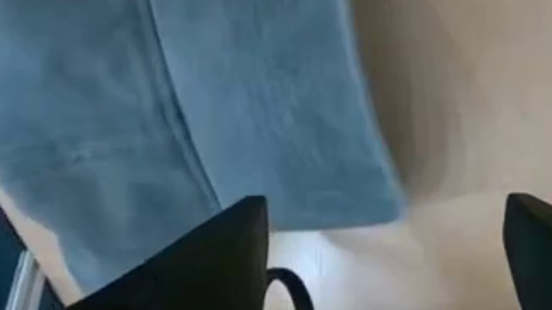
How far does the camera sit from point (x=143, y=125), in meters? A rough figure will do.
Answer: 0.20 meters or so.
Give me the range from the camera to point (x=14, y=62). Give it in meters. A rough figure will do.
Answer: Somewhere near 0.21 meters.
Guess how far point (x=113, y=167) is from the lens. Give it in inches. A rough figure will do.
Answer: Around 8 inches.
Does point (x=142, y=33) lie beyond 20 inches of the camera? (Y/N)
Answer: N.
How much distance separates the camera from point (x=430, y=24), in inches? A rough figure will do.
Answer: It's about 7 inches away.
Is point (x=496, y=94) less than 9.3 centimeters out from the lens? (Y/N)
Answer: N.
